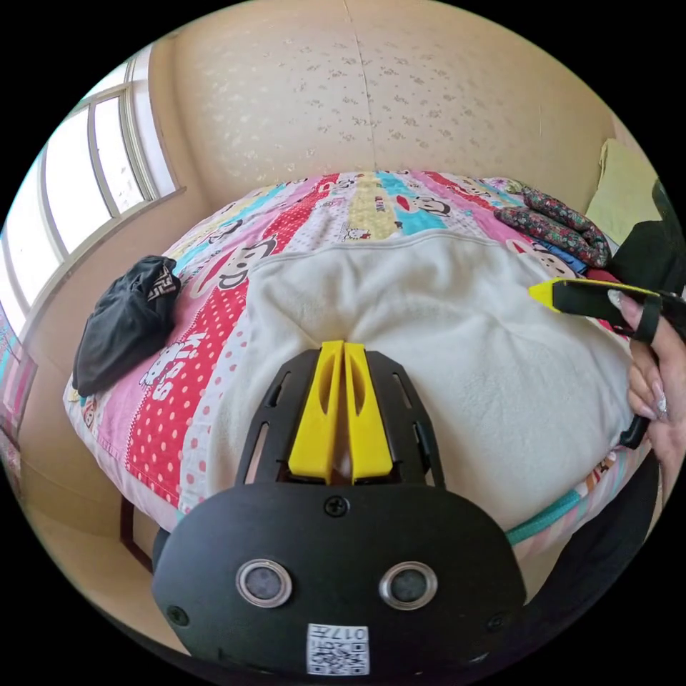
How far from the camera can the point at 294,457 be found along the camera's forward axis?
0.064 metres

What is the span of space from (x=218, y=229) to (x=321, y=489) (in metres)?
0.890

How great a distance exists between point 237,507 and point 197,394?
174 millimetres

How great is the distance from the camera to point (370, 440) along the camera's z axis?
7.0cm

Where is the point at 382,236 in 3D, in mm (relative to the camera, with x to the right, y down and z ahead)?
(69, -214, 344)

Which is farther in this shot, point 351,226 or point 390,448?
point 351,226

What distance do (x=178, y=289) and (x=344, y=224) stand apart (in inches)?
15.22

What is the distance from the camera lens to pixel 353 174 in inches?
37.37

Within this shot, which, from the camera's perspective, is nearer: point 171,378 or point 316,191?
point 171,378

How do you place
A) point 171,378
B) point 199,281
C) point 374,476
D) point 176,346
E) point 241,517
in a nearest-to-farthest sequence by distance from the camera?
point 241,517, point 374,476, point 171,378, point 176,346, point 199,281

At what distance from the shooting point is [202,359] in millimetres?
204

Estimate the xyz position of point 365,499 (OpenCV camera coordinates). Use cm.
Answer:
(0.5, 4.2, 4.7)

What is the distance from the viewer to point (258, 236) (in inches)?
17.54

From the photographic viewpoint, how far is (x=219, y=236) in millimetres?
530

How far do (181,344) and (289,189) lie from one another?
1.099 meters

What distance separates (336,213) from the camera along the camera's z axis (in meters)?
0.449

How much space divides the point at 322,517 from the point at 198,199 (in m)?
1.953

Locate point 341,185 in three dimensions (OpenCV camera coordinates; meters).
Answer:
(-0.023, -0.765, 0.754)

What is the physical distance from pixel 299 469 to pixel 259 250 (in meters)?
0.447

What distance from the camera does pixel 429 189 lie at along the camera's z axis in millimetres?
693

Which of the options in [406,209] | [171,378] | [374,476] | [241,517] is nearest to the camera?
[241,517]

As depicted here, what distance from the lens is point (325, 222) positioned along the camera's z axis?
41.3cm

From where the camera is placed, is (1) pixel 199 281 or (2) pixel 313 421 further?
(1) pixel 199 281
